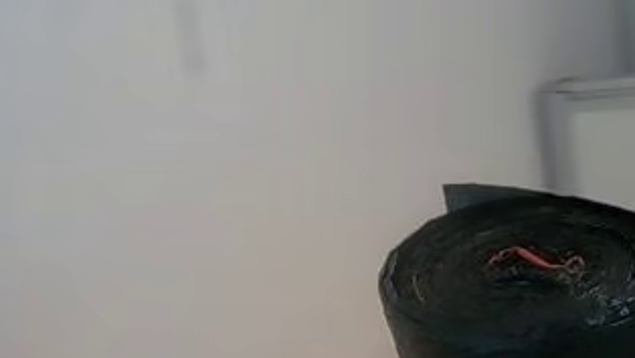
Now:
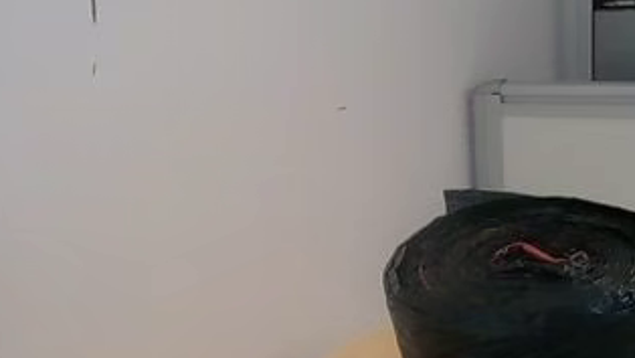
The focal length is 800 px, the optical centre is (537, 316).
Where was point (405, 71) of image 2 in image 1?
[476, 82]
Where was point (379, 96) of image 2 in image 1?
[453, 108]
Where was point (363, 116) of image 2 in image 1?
[440, 129]
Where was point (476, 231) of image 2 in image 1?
on the gripper
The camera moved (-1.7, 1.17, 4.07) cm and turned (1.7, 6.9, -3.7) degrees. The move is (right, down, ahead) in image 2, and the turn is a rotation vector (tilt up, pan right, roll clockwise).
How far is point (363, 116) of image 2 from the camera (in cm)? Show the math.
In image 1: (440, 129)
Lens distortion: small
Without the rotation = (440, 129) rotated by (-1.7, -6.9, 3.7) degrees = (353, 141)
Disparity in y = 141 - 116 = 25 px
Pixels from centre = 141 - 316 = -175 px
Depth = (focal length · move down - pixels from centre · move ahead) / disparity = (800 · 1.17 - (-175) · 4.07) / 25 = (936 - (-712.25)) / 25 = 1648.25 / 25 = 65.9 cm
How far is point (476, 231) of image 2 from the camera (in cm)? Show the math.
In image 1: it moves with the camera, so can't triangulate
Estimated depth ≈ 15.0 cm
